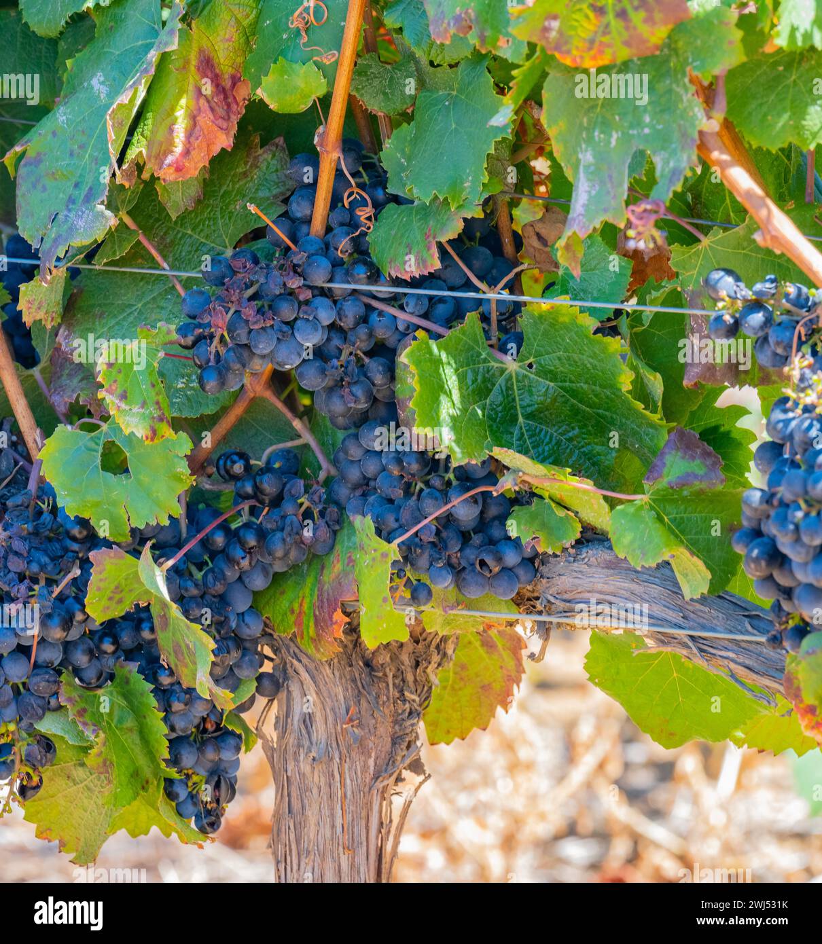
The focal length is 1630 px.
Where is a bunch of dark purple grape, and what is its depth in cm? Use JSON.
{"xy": [330, 297], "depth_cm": 76.6}
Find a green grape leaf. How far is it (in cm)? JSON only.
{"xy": [536, 397], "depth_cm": 75.8}
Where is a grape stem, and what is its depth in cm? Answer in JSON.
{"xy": [506, 485], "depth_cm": 72.3}
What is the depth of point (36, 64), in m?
0.849
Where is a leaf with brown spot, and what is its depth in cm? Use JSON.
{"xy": [169, 620], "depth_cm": 75.8}
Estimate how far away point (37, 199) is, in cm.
75.5
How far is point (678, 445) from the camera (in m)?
0.711
